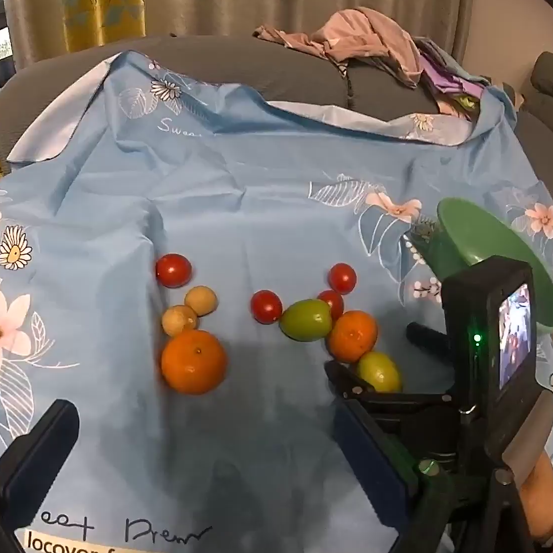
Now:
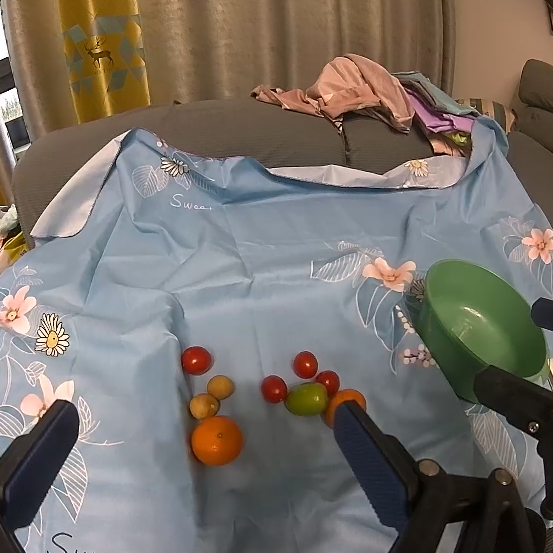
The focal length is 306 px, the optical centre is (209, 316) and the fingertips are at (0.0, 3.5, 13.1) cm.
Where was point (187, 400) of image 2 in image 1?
[159, 312]
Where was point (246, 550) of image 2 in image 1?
[228, 510]
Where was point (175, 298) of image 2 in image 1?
[153, 205]
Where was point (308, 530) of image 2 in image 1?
[309, 486]
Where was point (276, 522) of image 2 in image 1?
[268, 472]
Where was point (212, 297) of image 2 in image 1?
[197, 207]
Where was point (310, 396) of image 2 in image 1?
[310, 314]
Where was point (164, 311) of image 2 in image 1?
[140, 215]
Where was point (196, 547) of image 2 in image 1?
[162, 503]
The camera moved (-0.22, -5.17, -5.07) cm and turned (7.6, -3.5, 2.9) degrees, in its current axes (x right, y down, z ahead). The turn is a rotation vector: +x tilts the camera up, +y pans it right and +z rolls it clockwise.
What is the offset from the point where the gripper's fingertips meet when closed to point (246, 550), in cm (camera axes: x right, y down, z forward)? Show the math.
Match in image 1: (228, 510)
Lens distortion: too large to triangulate
Depth ≈ 18.5 cm
Right of the camera ≈ 2.9 cm
Down from the camera ≈ 18.2 cm
From the fingertips = (right, down, depth) − fingertips = (2.9, 18.2, 18.5) − (0.0, 3.5, 13.1) = (2.9, 14.7, 5.4) cm
Between the fingers? no
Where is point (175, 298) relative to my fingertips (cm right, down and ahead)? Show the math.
Match in image 1: (153, 205)
Lens distortion: too large to triangulate
Depth ≈ 37.5 cm
Right of the camera ≈ -4.3 cm
Down from the camera ≈ -2.1 cm
From the fingertips = (right, down, depth) − fingertips = (-4.3, -2.1, 37.5) − (0.0, 3.5, 13.1) = (-4.3, -5.6, 24.4) cm
Between the fingers? no
